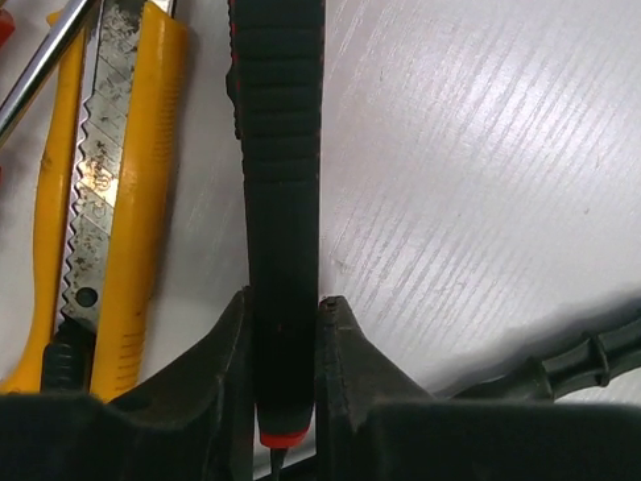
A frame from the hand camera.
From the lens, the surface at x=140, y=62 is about 114mm away.
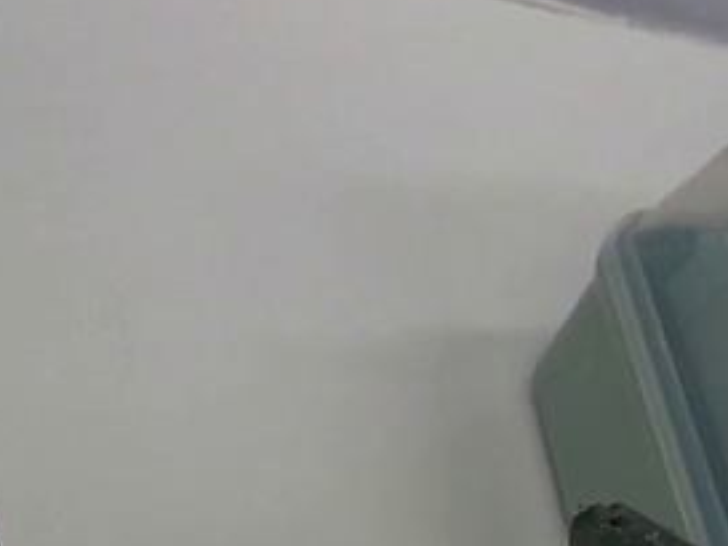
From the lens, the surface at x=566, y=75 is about 663mm away.
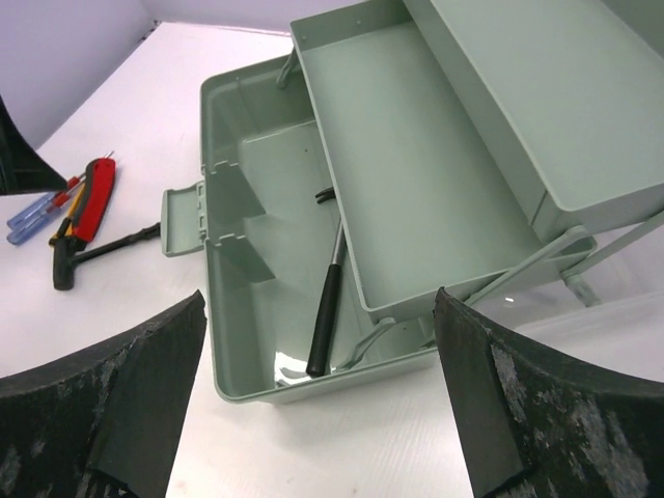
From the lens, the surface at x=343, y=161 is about 400mm away.
